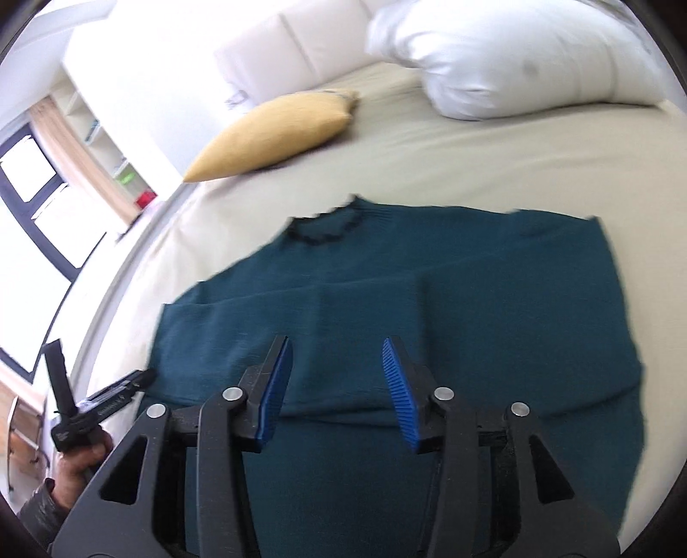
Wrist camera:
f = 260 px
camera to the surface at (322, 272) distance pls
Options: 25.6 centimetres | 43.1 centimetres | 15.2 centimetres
25.6 centimetres
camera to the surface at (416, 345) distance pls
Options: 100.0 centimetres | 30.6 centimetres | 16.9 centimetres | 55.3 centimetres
16.9 centimetres
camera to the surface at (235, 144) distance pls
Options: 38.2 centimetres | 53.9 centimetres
53.9 centimetres
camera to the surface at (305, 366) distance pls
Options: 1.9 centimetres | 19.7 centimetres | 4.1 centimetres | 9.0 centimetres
19.7 centimetres
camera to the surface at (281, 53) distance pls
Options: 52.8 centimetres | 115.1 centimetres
115.1 centimetres
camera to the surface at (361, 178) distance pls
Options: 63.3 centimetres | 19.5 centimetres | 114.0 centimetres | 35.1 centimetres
35.1 centimetres
